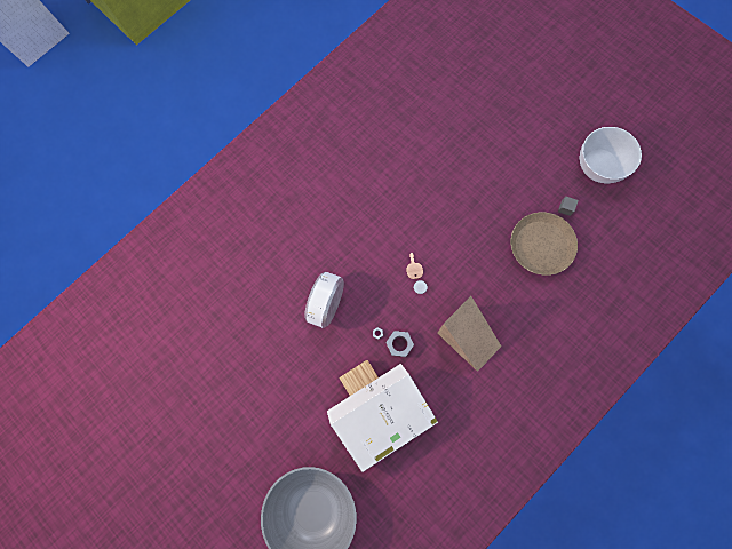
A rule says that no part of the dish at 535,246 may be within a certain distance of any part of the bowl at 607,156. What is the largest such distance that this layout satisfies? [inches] Around 3.3 inches.
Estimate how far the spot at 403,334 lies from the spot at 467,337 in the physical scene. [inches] Around 4.1 inches.
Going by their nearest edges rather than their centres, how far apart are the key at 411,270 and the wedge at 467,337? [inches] Around 3.3 inches.
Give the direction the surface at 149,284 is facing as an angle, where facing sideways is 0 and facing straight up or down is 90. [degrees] Around 90 deg.
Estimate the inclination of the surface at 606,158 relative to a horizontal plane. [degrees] Around 1 deg.
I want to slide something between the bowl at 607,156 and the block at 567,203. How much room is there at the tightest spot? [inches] Around 1.7 inches.
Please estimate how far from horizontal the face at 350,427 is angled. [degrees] Around 26 deg.
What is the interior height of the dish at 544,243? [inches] Around 0.6 inches.
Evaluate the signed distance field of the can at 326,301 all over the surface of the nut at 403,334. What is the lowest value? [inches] Around 3.8 inches.
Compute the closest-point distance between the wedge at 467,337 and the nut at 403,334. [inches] Around 1.7 inches.
